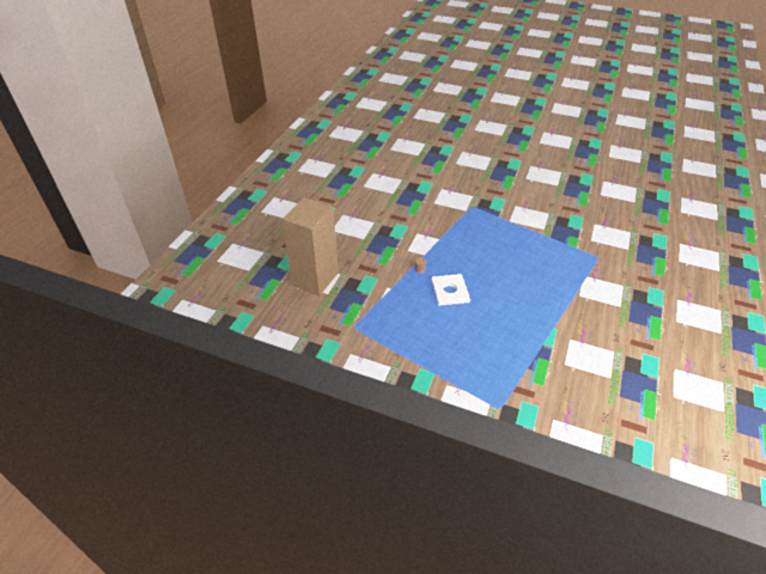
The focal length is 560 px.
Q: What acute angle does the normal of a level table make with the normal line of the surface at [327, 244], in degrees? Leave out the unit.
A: 90
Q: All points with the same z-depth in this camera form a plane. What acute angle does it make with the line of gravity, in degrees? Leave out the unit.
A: 45
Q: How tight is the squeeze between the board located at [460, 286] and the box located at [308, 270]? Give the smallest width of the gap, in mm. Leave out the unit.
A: 169
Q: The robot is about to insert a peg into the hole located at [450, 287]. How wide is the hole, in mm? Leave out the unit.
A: 27
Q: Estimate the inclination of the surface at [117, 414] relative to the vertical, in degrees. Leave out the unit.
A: 0
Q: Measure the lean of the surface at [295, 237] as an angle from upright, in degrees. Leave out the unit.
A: 0
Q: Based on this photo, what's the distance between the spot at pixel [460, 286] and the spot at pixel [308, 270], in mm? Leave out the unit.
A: 266
